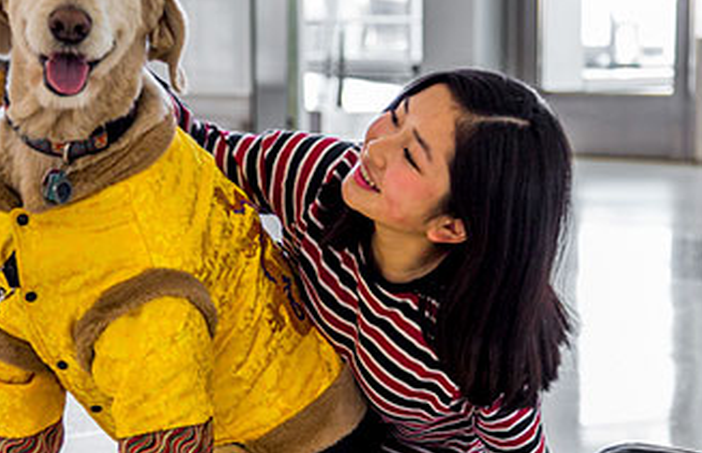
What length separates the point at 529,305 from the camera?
251 cm

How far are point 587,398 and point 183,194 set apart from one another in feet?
7.78

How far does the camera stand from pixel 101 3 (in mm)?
2316

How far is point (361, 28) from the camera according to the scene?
1211cm

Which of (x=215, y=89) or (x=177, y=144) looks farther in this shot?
(x=215, y=89)

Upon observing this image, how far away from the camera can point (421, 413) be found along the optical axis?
266cm

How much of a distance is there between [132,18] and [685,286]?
13.8 feet

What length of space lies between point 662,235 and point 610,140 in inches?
169

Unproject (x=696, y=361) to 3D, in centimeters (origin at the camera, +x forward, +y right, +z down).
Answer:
(506, 97, 38)

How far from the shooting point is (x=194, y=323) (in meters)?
2.37

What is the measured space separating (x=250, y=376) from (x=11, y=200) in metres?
0.42

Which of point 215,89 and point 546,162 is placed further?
point 215,89

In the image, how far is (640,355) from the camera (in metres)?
5.13

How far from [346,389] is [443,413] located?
0.15 meters

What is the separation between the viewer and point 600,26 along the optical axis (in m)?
12.0

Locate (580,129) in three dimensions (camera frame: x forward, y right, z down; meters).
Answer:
(12.04, 1.52, -0.64)

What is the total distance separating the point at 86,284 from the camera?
2.35 m

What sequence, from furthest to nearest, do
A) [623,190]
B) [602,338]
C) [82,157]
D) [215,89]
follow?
[215,89] > [623,190] > [602,338] > [82,157]

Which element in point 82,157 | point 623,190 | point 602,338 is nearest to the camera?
point 82,157

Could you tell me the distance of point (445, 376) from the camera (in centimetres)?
256

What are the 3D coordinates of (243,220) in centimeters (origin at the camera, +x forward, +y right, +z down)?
(257, -15, -1)

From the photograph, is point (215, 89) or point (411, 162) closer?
point (411, 162)

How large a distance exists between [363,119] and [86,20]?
9773 millimetres
